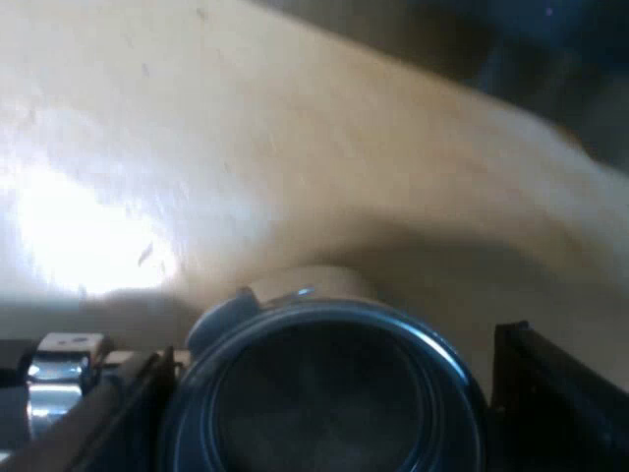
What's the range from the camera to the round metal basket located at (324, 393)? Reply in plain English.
The camera is separated from the round metal basket located at (324, 393) by 13.0 centimetres.
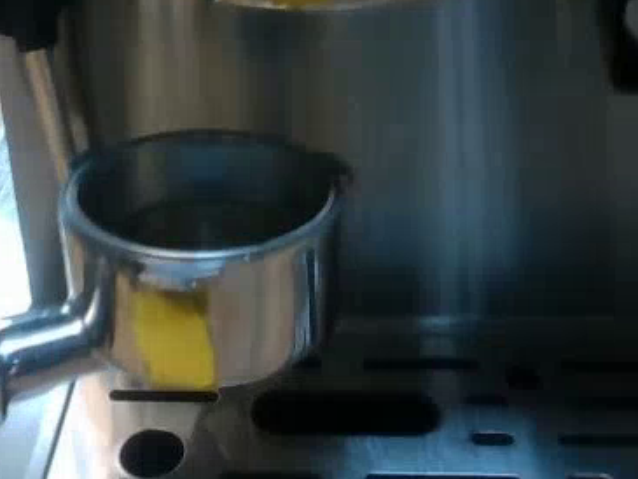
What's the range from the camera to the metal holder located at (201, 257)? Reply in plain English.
The camera is separated from the metal holder located at (201, 257) by 20.8 centimetres.
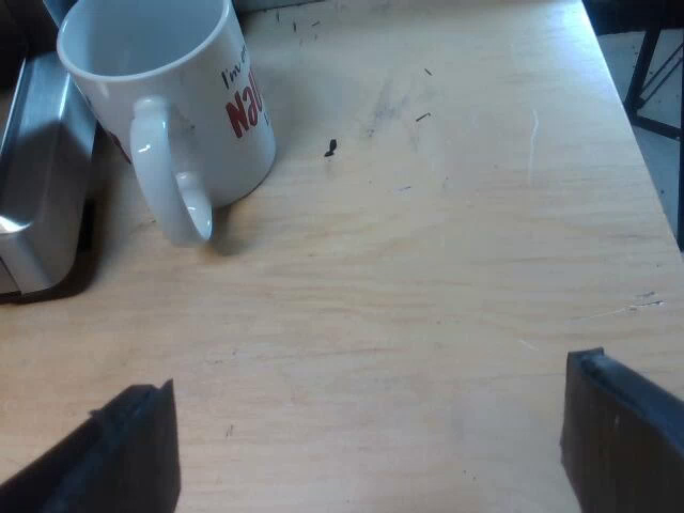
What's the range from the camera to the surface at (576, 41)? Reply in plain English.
The camera is separated from the surface at (576, 41) by 39.2 centimetres.
